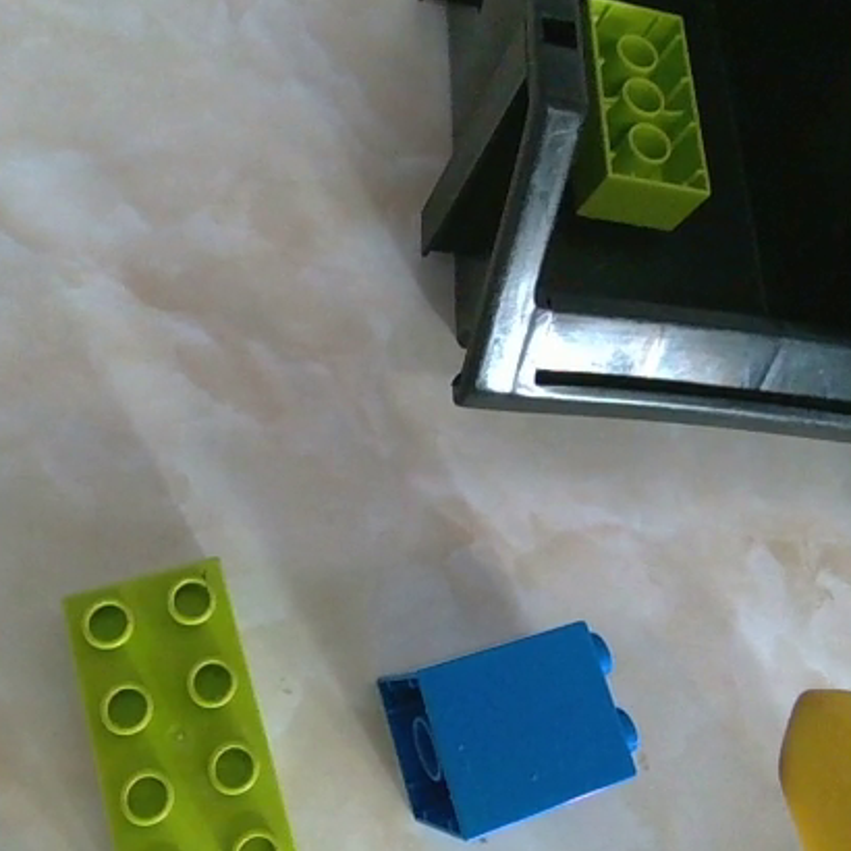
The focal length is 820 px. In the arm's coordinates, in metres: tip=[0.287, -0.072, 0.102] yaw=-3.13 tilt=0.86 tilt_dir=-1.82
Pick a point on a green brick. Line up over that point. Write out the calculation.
Green brick: pixel (181, 735)
Going straight down, the gripper lands at: (274, 733)
Offset right in the image: about -0.018 m
Offset up in the image: about -0.001 m
Image right, in the arm's axes = (cos(yaw), sin(yaw)) = (cos(-3.13), sin(-3.13)) = (-1.000, -0.012)
Image up, in the arm's axes = (-sin(yaw), cos(yaw)) = (0.012, -1.000)
Move = offset right * image right + offset up * image up = -0.018 * (-1.000, -0.012) + (-0.001) * (0.012, -1.000) = (0.018, 0.001) m
Goal = tip + move = (0.287, -0.072) + (0.018, 0.001) = (0.305, -0.071) m
Length of the move = sqrt(0.018^2 + 0.001^2) = 0.018 m
Lined up already (within 0.02 m)? 0.018 < 0.02, so yes
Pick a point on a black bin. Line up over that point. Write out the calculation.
Black bin: pixel (696, 351)
Going straight down, the gripper lands at: (274, 733)
Offset right in the image: about 0.089 m
Offset up in the image: about 0.083 m
Image right, in the arm's axes = (cos(yaw), sin(yaw)) = (cos(-3.13), sin(-3.13)) = (-1.000, -0.012)
Image up, in the arm's axes = (-sin(yaw), cos(yaw)) = (0.012, -1.000)
Move = offset right * image right + offset up * image up = 0.089 * (-1.000, -0.012) + 0.083 * (0.012, -1.000) = (-0.088, -0.084) m
Goal = tip + move = (0.287, -0.072) + (-0.088, -0.084) = (0.199, -0.156) m
Length of the move = sqrt((-0.088)^2 + (-0.084)^2) = 0.122 m
Lined up already (within 0.02 m)? 0.122 >= 0.02, so no
